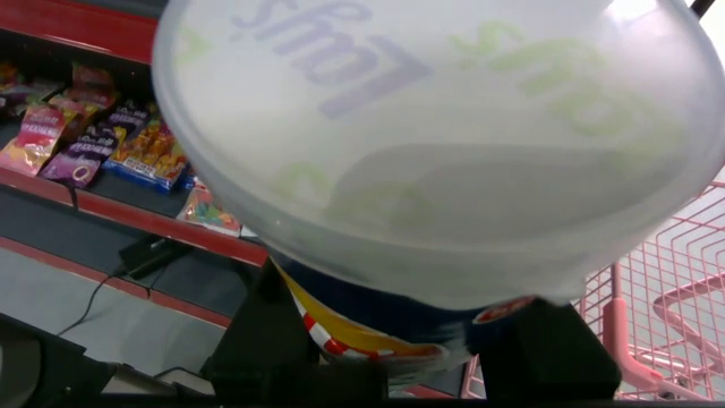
1. What is the true 3D distance from the spot at pixel (107, 240) to the spot at pixel (638, 384) (m)?
approx. 1.245 metres
2. Say which is nearer to the lens: the spot at pixel (34, 22) or the spot at pixel (154, 307).
the spot at pixel (34, 22)
3. The spot at pixel (67, 325) or the spot at pixel (638, 384), farther from camera?
the spot at pixel (67, 325)
4. In three-dimensional space, how far apart are the spot at pixel (133, 331) and the spot at pixel (154, 307) (m)?
approx. 0.081 metres
5. Is the spot at pixel (107, 240) less than 0.5 metres from the camera? (Y/N)
N
6. How far is the spot at pixel (53, 257) from where the picture was taken (m)?
approx. 1.067 metres
